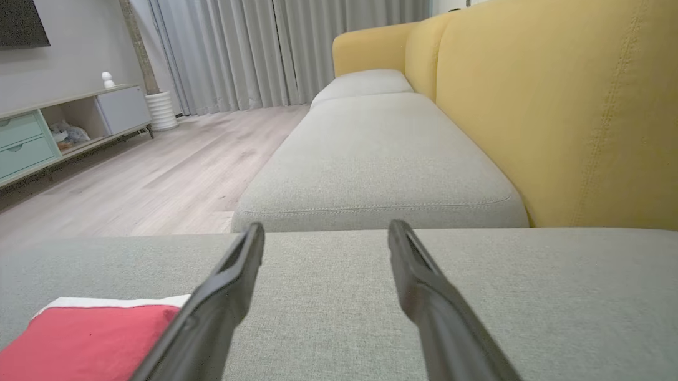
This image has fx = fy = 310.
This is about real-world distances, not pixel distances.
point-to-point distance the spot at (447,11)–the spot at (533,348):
2.79 m.
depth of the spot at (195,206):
1.41 m.
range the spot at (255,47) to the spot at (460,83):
3.05 m.
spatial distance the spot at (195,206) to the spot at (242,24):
2.77 m.
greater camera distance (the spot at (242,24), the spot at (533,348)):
The spot at (242,24).
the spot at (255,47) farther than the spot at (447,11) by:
1.01 m.
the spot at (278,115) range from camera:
3.21 m.
